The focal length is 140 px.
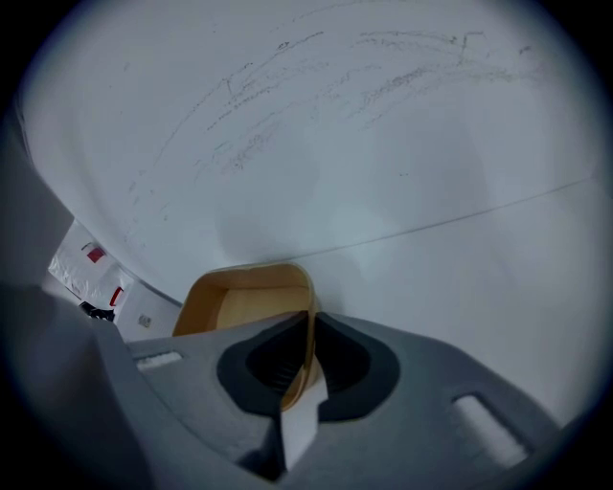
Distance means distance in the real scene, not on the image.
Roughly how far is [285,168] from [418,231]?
15.0cm

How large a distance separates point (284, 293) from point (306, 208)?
92 millimetres

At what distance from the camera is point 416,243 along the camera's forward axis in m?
0.13

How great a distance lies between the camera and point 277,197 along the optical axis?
129 millimetres

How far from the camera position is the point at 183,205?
0.460 feet

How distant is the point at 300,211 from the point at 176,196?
0.485ft

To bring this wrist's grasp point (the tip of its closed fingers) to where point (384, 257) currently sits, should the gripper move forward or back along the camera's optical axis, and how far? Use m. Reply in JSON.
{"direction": "forward", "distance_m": 0.033}

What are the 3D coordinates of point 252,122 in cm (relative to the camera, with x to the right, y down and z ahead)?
(-4.0, -8.7, 8.3)

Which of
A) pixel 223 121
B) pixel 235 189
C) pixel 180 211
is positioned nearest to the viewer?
pixel 223 121

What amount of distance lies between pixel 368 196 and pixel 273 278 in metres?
0.12

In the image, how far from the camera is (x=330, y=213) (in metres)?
0.14

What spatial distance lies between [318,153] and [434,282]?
148 mm

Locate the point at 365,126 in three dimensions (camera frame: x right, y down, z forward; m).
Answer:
(0.040, -0.080, 0.080)

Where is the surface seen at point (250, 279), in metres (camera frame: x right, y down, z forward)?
(-0.064, 0.041, 0.153)

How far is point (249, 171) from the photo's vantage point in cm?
11.2

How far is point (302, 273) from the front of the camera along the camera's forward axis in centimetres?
12.7

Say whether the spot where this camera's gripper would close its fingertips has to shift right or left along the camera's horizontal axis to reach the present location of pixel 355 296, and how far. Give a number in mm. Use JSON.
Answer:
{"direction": "right", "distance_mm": 53}

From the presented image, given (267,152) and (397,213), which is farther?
(397,213)

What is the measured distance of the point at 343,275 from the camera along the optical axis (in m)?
0.15

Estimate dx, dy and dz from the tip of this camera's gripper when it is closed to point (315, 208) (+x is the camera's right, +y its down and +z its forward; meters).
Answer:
(0.015, -0.086, 0.028)

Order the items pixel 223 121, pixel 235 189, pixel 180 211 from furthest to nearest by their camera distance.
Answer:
pixel 180 211
pixel 235 189
pixel 223 121

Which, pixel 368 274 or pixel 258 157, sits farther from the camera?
pixel 368 274

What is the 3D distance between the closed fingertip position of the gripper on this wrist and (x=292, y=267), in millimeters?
40

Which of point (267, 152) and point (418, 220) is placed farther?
point (418, 220)

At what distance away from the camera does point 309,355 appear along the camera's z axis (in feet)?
0.30

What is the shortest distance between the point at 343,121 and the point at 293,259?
15.8 centimetres

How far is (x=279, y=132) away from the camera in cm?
8.8
